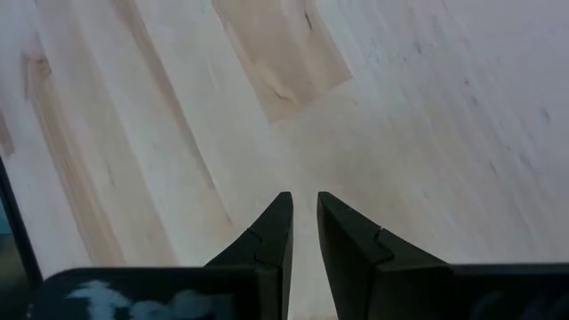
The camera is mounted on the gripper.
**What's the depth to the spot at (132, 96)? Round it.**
17 cm

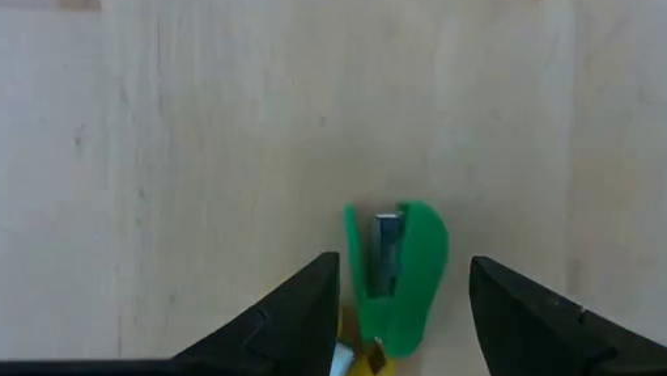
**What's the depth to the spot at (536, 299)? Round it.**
8 cm

